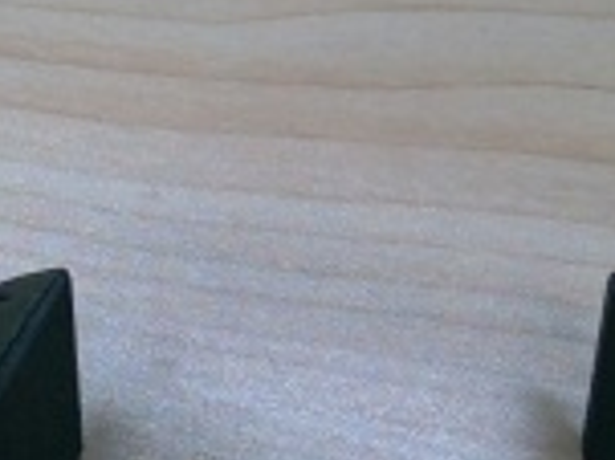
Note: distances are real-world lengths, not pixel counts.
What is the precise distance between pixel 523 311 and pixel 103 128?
0.065 metres

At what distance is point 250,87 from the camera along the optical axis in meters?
0.137

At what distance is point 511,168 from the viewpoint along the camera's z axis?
0.131 m

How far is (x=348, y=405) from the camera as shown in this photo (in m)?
0.109

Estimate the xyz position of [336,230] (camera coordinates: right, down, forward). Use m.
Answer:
(0.004, 0.000, 0.123)

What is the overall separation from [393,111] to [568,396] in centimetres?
5.0

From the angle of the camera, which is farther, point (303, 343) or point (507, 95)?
point (507, 95)

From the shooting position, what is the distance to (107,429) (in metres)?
0.106

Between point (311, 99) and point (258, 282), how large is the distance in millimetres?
33

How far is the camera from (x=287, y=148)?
0.131 m

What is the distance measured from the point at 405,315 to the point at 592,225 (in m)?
0.031

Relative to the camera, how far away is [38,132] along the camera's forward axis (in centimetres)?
13.0

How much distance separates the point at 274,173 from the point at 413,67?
3.0cm

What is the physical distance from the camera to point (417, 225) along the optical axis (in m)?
0.125

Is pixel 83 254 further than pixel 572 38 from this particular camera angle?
No

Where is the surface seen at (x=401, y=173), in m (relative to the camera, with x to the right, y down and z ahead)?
(0.013, -0.008, 0.130)

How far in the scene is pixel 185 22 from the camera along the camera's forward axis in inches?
5.68

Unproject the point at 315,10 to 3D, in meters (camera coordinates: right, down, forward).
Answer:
(0.001, -0.035, 0.147)

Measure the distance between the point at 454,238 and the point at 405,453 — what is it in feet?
0.107

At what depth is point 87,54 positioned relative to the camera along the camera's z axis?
0.457 feet
